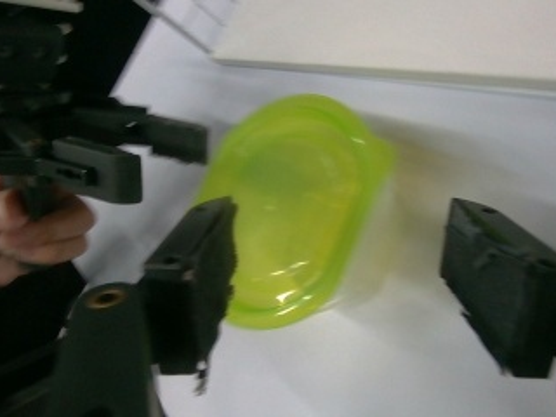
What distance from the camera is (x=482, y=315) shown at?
82 mm

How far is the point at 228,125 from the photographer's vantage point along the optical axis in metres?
0.317

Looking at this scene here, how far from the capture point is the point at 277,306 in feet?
0.468

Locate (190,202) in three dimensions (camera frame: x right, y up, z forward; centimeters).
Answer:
(-7.2, 0.5, 31.9)

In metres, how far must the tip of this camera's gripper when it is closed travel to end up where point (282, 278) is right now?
0.042

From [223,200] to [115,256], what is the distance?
0.308 metres

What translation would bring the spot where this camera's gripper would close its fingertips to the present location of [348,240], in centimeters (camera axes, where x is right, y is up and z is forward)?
(0.9, -0.3, 2.2)

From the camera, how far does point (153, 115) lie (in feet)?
0.814

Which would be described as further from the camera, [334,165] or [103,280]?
[103,280]

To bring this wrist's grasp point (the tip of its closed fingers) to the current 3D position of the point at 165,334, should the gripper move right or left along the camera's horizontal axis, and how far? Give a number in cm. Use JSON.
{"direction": "left", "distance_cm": 3.7}

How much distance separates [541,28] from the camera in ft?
0.515

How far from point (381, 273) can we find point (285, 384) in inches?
3.14

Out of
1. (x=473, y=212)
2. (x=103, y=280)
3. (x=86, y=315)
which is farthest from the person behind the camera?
(x=103, y=280)

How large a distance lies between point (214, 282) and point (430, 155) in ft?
0.478

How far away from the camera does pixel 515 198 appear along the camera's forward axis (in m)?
0.156

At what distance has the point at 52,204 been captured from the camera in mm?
233

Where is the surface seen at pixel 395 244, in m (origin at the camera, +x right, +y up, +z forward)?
(0.059, -0.018, 0.186)

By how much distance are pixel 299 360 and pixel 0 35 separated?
0.219m

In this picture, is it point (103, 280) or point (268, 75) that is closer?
point (268, 75)

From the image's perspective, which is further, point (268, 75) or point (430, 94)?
point (268, 75)

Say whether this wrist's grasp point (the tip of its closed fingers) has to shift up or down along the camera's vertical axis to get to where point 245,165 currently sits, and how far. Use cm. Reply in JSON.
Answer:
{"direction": "up", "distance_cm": 2.9}

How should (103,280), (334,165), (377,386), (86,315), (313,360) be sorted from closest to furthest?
(86,315)
(334,165)
(377,386)
(313,360)
(103,280)

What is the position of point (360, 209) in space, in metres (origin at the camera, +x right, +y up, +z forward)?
(0.030, 0.000, 0.134)

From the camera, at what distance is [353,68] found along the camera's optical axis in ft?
0.749

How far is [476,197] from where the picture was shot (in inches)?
6.56

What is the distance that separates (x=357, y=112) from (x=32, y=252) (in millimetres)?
215

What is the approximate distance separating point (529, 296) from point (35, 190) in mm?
237
